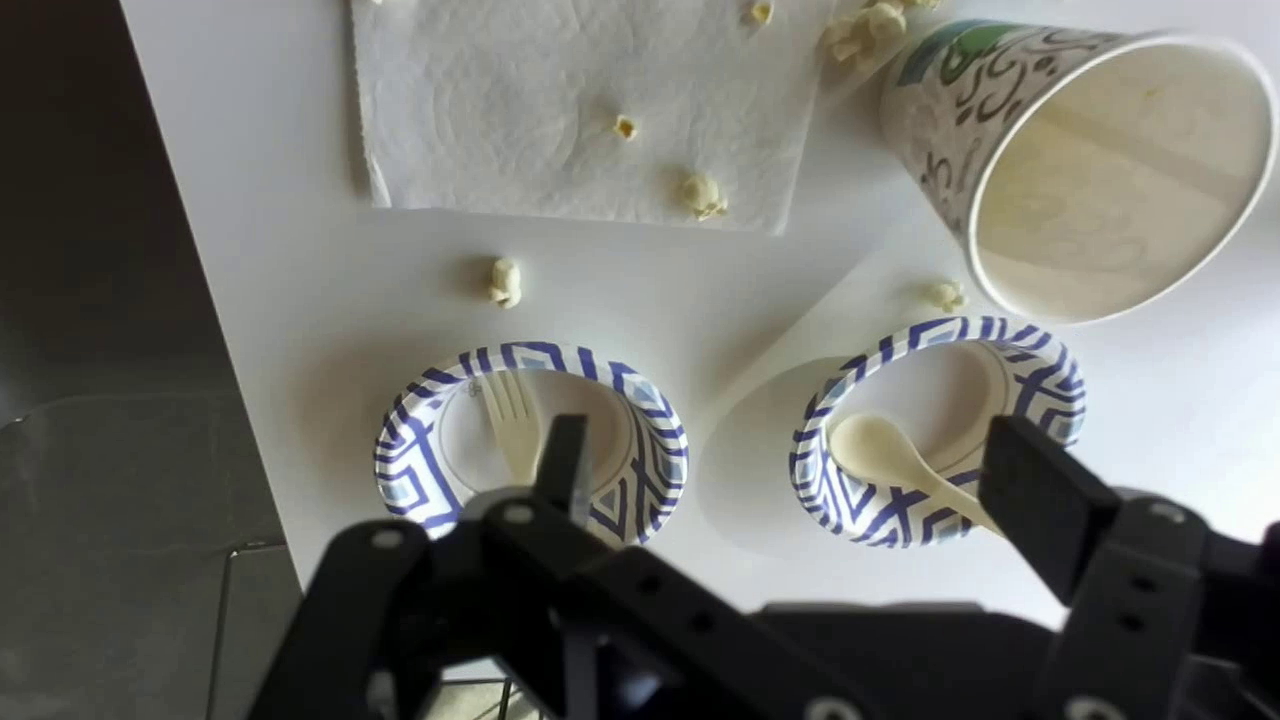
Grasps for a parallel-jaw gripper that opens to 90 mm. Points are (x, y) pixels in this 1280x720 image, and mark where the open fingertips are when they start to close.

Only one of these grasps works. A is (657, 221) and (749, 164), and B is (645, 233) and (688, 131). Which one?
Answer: A

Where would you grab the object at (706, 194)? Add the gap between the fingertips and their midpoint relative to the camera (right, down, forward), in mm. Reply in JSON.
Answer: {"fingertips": [[667, 216], [738, 171]], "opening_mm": 36, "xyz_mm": [25, -74, 320]}

